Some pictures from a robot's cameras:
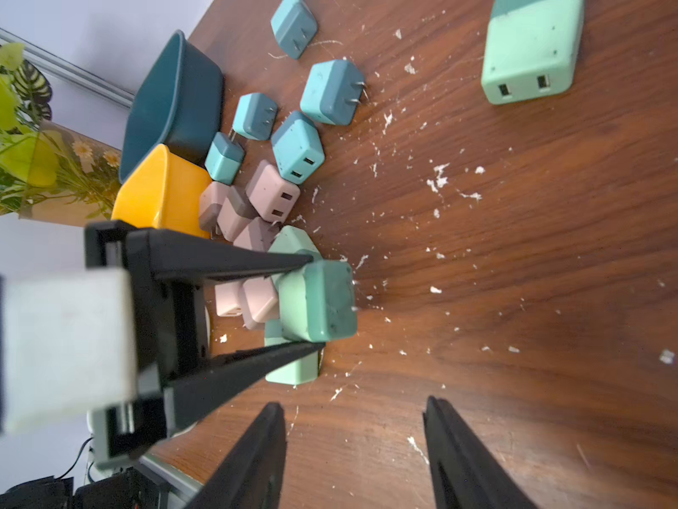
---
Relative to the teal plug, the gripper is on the left.
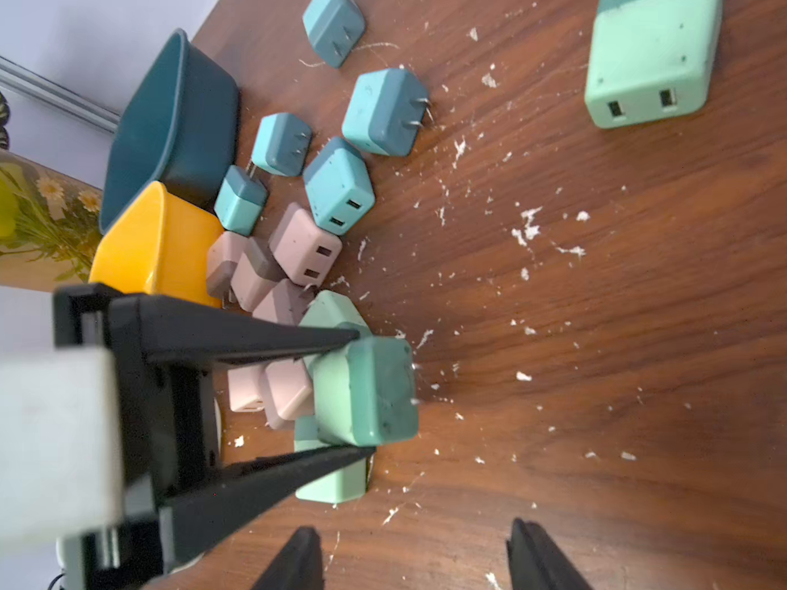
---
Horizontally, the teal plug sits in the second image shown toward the right.
